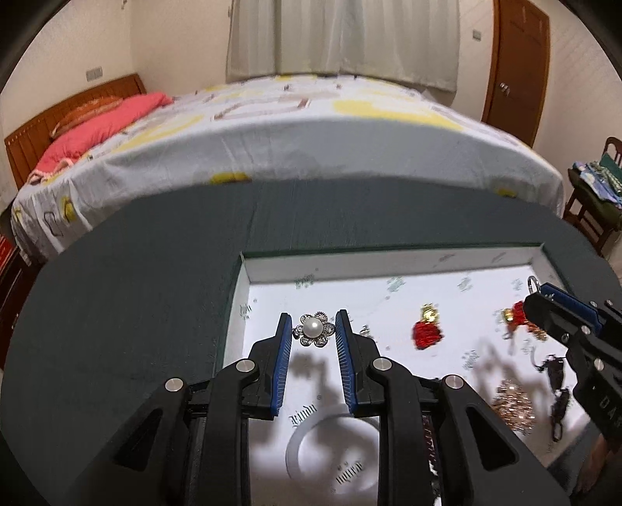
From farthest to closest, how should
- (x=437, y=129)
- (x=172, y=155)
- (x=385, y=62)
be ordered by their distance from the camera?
(x=385, y=62) → (x=172, y=155) → (x=437, y=129)

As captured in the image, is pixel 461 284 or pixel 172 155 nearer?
pixel 461 284

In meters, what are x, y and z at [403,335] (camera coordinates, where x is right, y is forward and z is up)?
(0.067, 0.164, -0.056)

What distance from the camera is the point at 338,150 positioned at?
14.30 inches

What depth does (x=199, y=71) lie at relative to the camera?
121.1cm

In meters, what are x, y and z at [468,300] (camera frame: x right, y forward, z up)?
(0.140, 0.180, -0.036)

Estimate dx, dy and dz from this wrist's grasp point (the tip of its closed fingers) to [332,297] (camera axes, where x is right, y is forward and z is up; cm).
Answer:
(1.5, 5.8, 0.5)

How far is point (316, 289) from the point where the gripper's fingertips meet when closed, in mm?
65

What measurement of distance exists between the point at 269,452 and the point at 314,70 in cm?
178.6

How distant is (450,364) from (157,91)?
7.513 feet

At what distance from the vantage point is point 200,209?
0.313m

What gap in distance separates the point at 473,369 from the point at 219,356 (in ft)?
0.591

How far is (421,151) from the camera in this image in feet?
1.162

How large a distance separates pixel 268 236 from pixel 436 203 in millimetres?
250

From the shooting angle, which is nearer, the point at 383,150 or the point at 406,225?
the point at 406,225

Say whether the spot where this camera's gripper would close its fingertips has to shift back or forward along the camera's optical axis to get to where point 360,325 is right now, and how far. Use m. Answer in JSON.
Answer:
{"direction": "forward", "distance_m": 0.040}

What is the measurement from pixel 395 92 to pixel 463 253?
887mm

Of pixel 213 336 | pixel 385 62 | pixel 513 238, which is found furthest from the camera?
pixel 385 62

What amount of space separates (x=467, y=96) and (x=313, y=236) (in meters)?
2.074

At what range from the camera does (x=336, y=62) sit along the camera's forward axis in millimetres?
1185

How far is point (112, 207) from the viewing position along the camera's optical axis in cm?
39.6

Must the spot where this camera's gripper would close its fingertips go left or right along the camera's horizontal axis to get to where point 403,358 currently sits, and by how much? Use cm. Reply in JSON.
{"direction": "right", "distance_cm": 6.4}

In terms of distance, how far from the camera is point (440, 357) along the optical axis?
0.149 meters

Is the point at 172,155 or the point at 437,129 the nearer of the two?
the point at 437,129

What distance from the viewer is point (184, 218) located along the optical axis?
297 mm

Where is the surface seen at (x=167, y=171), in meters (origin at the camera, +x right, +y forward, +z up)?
(-0.285, 0.377, 0.174)

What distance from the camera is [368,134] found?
34.9 centimetres
